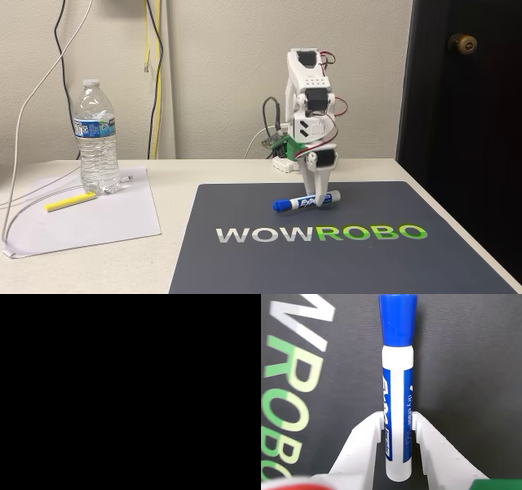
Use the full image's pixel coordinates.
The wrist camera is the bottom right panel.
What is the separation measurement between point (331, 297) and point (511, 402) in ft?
0.401

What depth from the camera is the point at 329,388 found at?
13.2 cm

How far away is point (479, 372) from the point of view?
105 millimetres

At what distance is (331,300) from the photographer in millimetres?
108

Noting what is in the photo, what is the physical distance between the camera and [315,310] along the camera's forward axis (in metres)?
0.112

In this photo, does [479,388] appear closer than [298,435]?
Yes

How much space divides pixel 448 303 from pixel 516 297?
0.107 feet

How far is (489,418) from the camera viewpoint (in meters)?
0.114

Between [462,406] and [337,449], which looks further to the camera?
[337,449]

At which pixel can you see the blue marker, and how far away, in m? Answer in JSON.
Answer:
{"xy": [397, 379], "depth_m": 0.096}

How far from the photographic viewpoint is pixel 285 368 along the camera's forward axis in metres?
0.133

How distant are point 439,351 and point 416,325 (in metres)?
0.020

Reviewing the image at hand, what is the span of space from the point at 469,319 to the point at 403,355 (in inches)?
1.61

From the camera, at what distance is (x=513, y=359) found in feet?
0.323

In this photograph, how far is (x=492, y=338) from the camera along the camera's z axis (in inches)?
3.82

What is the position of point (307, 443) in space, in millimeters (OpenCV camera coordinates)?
(-69, 42, 156)

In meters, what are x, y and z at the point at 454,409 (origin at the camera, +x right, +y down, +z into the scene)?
(0.040, 0.011, 0.117)

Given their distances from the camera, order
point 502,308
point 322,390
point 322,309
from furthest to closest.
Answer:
1. point 322,390
2. point 322,309
3. point 502,308
